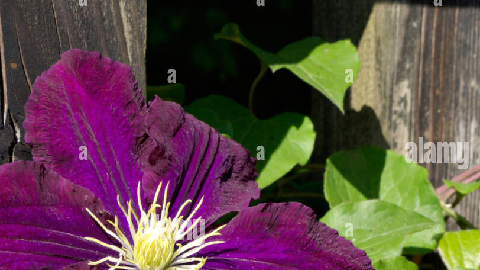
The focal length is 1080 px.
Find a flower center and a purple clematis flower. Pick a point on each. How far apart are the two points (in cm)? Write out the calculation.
Flower center: pixel (156, 240), depth ≈ 31.7 cm
Purple clematis flower: pixel (142, 265), depth ≈ 32.2 cm
Difference in the image plane ≈ 0.8 cm
Depth difference = 32.2 − 31.7 = 0.5 cm
Straight-line distance = √(difference in the image plane² + depth difference²) = √(0.8² + 0.5²) = 0.9 cm
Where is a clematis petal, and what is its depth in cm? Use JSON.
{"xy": [3, 230], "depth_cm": 30.7}
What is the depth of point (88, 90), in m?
0.319
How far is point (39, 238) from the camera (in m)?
0.312
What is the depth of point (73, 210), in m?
0.317
